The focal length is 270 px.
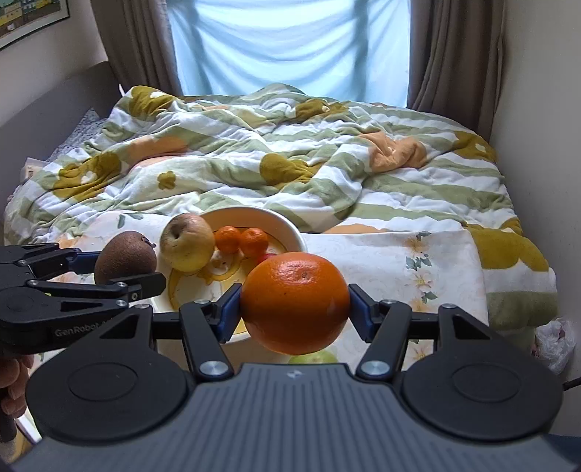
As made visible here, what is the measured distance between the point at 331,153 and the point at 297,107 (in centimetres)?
34.8

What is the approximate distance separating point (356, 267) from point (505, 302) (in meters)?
0.323

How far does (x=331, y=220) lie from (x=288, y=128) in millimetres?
533

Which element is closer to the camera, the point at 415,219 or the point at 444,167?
the point at 415,219

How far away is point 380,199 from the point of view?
2.285 feet

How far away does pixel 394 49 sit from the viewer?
3.507ft

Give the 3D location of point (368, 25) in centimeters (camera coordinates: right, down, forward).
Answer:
(37.9, -101.9, 100.8)

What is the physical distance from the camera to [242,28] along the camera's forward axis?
3.724 feet

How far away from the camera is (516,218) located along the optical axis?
0.528 metres

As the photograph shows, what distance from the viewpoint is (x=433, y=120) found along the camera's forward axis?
0.970m

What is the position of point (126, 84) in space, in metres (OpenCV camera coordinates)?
(-1.013, -0.911, 1.268)

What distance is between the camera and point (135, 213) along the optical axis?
1.472 feet

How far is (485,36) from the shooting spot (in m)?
0.707

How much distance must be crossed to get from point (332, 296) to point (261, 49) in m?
1.508

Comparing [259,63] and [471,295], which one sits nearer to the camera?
[471,295]

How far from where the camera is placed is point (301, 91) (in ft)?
4.025

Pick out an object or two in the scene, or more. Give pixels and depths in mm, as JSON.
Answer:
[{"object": "glossy round orange", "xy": [294, 303], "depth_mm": 106}]

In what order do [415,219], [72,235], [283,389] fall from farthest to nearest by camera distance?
[72,235], [415,219], [283,389]
